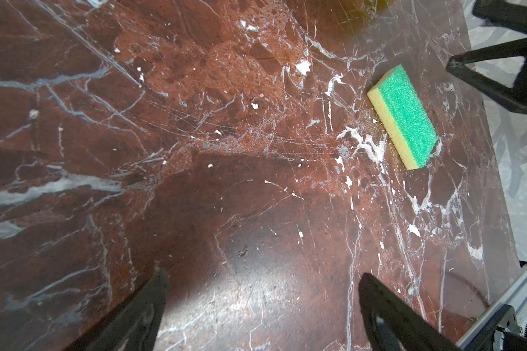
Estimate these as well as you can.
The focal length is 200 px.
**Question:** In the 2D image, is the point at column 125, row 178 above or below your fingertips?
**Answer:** above

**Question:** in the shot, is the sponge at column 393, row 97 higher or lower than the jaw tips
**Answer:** higher

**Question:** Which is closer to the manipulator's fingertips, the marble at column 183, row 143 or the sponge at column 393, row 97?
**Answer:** the marble

